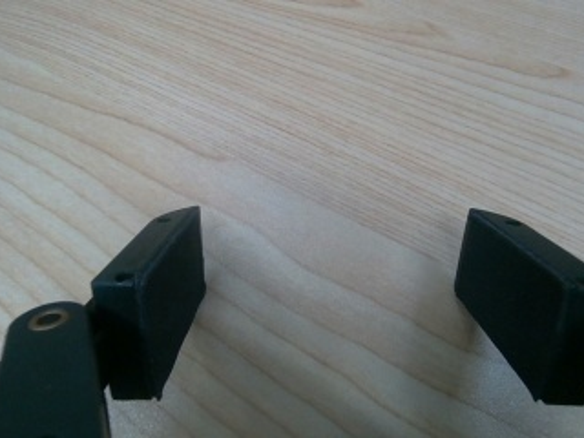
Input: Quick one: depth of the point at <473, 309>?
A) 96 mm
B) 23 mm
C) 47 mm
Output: A
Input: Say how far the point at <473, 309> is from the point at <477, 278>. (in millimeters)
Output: 16 mm
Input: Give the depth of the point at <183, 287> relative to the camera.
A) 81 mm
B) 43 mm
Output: A
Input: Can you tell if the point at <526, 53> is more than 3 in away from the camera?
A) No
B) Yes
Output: B
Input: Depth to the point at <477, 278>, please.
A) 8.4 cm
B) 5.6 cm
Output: A
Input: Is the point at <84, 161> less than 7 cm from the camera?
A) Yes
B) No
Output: B
